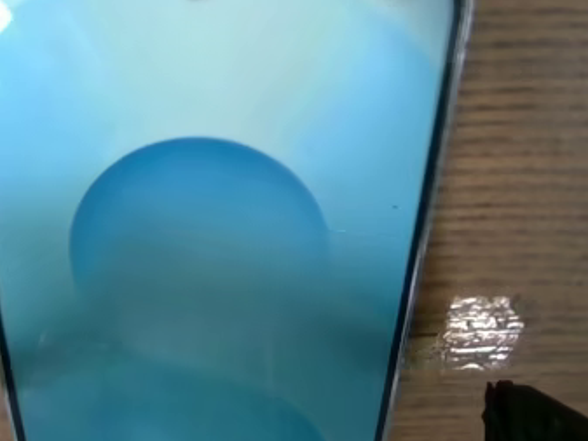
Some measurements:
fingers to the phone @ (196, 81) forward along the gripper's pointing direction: 0.7cm
